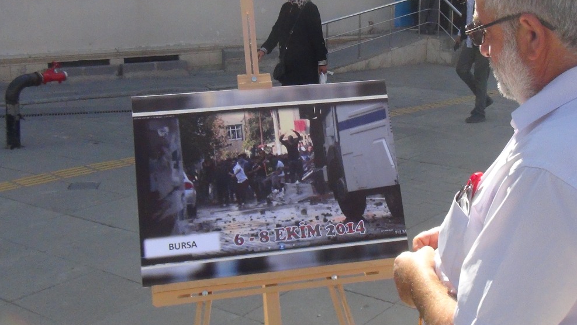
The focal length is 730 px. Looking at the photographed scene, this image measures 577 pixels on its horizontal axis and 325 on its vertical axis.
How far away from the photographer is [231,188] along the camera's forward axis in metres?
2.64

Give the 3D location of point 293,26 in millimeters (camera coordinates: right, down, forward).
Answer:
(52, -1339, 7126)

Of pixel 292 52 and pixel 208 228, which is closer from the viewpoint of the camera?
pixel 208 228

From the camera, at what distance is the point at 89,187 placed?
6503 millimetres

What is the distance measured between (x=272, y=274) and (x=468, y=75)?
264 inches

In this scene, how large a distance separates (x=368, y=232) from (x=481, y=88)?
6.50 meters

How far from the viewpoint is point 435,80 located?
12405 mm

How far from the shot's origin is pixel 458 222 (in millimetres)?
1685

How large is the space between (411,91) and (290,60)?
4551 mm

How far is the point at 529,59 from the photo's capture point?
1515 millimetres

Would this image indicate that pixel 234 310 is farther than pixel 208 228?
Yes

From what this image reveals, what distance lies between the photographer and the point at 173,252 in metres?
2.57

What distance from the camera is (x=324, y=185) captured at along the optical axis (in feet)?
8.81

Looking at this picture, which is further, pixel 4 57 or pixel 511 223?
pixel 4 57

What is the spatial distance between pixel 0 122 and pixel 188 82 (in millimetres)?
3436

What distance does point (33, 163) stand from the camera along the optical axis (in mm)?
7267

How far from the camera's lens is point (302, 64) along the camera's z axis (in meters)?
7.18

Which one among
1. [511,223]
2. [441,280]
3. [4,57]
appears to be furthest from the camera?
[4,57]

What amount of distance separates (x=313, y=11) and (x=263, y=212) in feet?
15.7

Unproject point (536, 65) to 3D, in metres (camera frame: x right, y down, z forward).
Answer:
(0.53, -0.21, 1.51)

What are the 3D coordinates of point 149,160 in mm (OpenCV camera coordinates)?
(-479, -8, 2589)

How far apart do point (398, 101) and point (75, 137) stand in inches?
181

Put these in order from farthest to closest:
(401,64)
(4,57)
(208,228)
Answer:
(401,64) > (4,57) > (208,228)
